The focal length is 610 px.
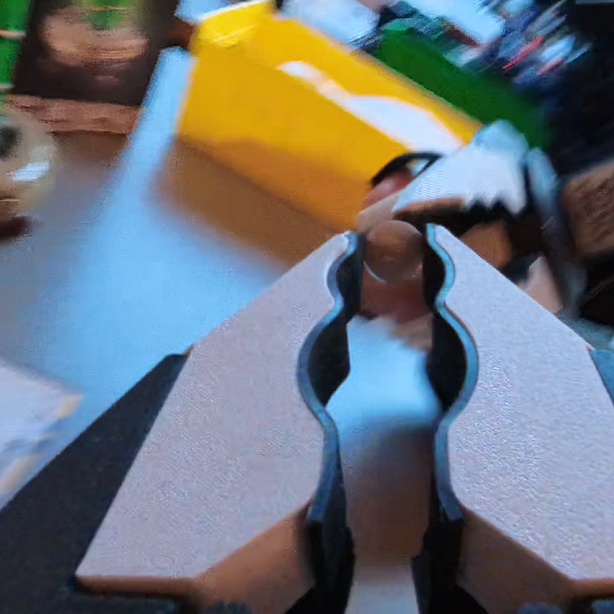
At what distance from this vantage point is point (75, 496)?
0.079 metres

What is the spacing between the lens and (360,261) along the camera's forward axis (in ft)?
0.420

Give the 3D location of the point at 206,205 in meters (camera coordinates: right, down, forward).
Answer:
(-0.072, -0.079, 0.482)

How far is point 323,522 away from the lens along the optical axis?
72 mm

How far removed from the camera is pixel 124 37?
443 mm

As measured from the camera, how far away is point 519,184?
0.802 ft

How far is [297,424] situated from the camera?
8.4 cm

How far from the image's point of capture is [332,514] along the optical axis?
0.079 m

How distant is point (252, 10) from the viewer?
627 mm

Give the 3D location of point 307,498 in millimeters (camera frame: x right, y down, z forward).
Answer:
(1, 23, 74)

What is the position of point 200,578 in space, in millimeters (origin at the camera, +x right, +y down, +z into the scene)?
(-10, 29, 67)

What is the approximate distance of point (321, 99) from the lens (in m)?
0.496
